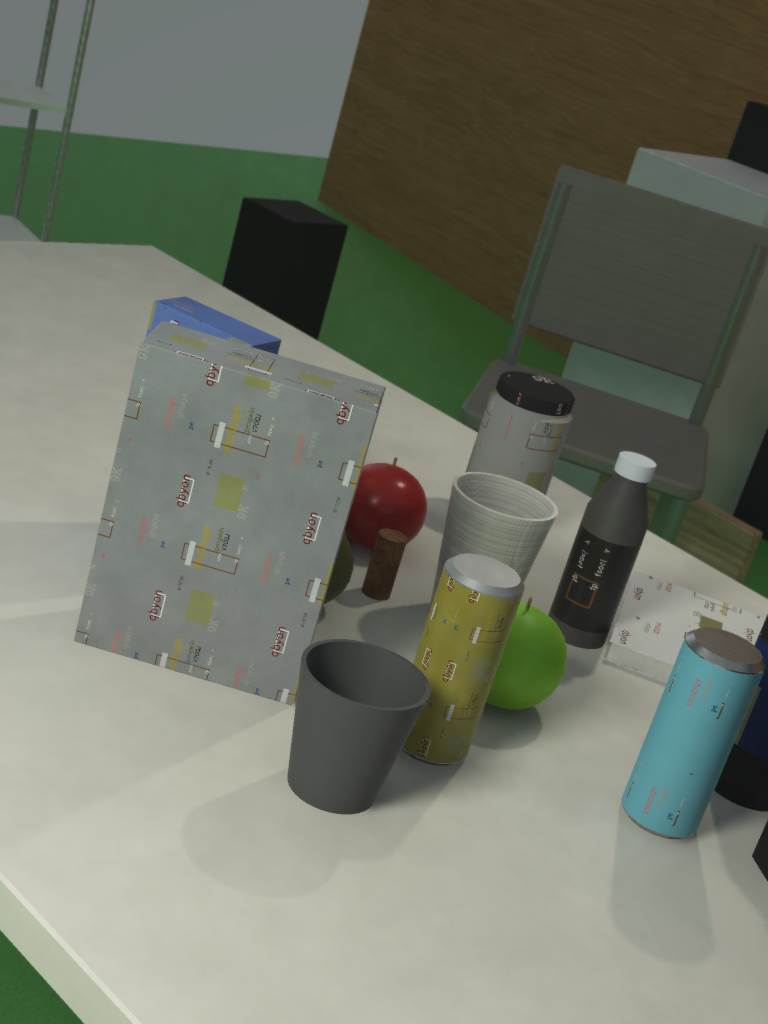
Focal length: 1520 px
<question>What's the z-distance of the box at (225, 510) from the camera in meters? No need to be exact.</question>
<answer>0.97</answer>
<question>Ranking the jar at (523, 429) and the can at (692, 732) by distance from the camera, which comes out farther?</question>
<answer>jar</answer>
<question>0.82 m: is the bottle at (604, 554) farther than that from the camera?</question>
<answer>Yes.</answer>
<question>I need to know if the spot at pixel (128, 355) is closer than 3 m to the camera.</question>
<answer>Yes.</answer>
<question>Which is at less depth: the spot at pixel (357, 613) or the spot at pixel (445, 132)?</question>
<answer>spot at pixel (357, 613)</answer>
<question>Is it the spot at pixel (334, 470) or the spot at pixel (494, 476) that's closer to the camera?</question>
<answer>spot at pixel (334, 470)</answer>
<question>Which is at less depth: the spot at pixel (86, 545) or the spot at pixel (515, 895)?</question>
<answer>spot at pixel (515, 895)</answer>
